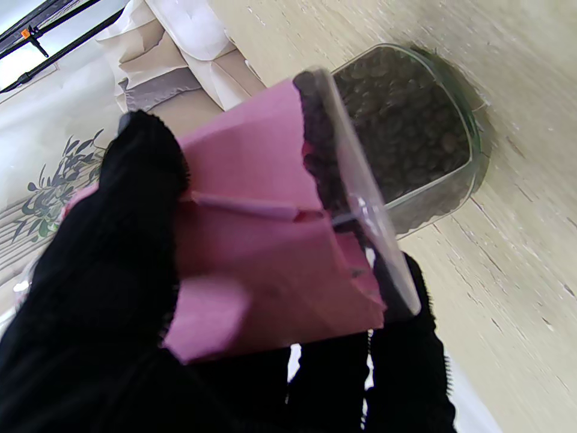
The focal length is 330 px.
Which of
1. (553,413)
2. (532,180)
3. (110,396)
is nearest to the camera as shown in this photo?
(110,396)

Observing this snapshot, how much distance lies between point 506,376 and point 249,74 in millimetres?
721

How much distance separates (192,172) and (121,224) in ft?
0.113

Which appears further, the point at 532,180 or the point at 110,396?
the point at 532,180

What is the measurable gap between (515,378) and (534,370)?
0.173 feet

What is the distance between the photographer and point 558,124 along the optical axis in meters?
0.150

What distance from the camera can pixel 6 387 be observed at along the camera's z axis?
0.136 ft

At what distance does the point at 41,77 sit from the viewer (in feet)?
3.042

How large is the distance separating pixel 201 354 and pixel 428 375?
0.227 feet

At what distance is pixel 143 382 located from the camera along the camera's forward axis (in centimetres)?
4.8

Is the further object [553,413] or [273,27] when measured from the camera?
[273,27]

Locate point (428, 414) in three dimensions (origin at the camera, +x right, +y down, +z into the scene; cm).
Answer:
(4.0, 5.7, 10.0)

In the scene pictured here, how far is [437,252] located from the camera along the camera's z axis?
13.26 inches

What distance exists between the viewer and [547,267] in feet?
0.668

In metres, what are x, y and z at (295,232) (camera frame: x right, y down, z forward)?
(0.001, 0.004, 0.079)

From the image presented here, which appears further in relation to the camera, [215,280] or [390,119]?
[390,119]

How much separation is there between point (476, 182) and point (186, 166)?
18.3 centimetres

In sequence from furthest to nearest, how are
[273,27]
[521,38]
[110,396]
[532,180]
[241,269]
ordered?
1. [273,27]
2. [532,180]
3. [521,38]
4. [241,269]
5. [110,396]

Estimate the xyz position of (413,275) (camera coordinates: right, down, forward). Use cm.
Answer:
(3.9, 1.9, 11.1)

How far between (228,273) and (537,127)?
155 mm

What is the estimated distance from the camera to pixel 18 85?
93.3cm

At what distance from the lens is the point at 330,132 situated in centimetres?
8.9

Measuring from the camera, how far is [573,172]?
0.510 feet
